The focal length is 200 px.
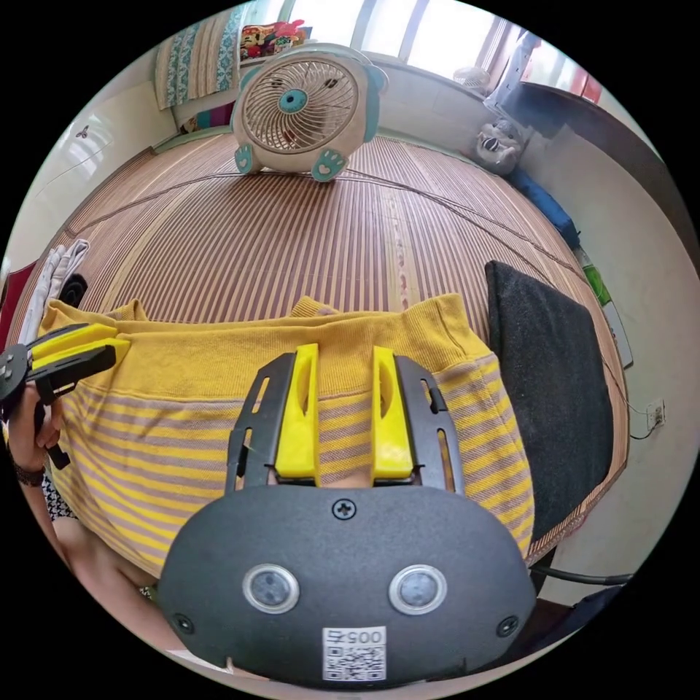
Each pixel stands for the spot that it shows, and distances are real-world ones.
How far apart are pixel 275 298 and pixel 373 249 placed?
189 mm

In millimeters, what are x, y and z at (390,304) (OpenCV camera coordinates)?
(55, -74, 288)

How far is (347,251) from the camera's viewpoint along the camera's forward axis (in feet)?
1.04

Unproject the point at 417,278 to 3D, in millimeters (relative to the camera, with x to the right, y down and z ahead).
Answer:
(107, -128, 316)

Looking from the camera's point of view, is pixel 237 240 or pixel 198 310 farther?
pixel 237 240

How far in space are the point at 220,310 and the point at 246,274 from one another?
71 millimetres

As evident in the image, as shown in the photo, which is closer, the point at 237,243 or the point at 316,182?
the point at 237,243

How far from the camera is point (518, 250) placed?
1.443 feet

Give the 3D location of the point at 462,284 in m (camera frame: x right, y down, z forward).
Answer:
(0.199, -0.127, 0.327)

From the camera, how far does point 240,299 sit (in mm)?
258

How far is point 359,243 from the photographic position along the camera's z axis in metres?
0.33

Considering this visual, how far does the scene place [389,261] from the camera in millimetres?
322

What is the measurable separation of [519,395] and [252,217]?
21.31 inches

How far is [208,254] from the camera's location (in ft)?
0.91

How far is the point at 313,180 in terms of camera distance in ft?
1.37

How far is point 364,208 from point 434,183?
0.40 meters

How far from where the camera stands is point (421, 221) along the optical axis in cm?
38.7

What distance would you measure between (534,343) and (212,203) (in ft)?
2.29

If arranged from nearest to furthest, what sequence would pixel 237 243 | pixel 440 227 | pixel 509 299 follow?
pixel 509 299, pixel 237 243, pixel 440 227

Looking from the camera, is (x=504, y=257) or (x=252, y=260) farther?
(x=504, y=257)

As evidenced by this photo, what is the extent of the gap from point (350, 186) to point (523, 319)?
1.603 ft

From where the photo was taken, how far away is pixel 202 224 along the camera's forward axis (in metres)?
0.30

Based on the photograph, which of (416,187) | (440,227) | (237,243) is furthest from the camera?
(416,187)
